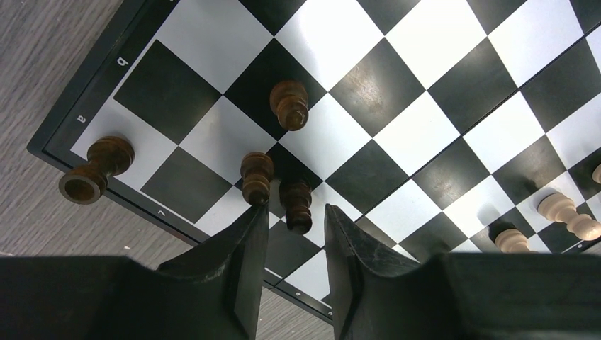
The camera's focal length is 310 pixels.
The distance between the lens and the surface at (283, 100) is 113 mm.
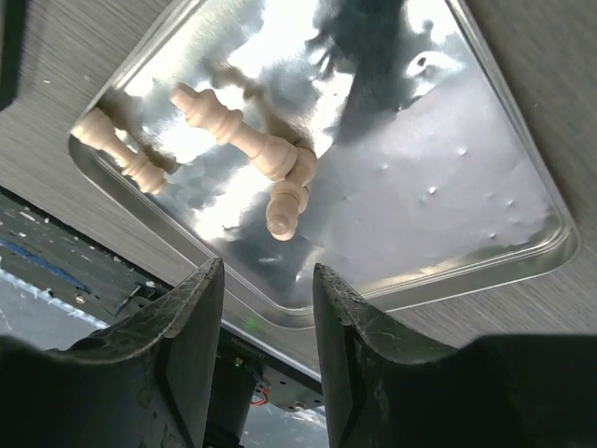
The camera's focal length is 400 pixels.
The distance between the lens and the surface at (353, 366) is 72 mm.
